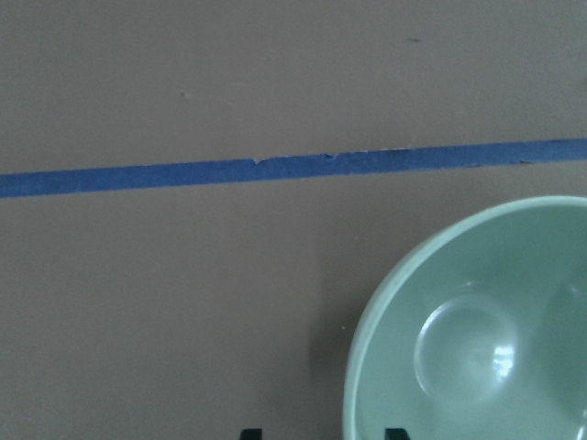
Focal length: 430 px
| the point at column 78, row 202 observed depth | 0.176 meters |
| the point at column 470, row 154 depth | 0.185 meters |
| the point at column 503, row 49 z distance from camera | 0.185 meters |
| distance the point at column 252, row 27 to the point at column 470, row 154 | 0.107 meters |
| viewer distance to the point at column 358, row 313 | 0.184 meters |
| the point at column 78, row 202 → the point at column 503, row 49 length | 0.192 meters |
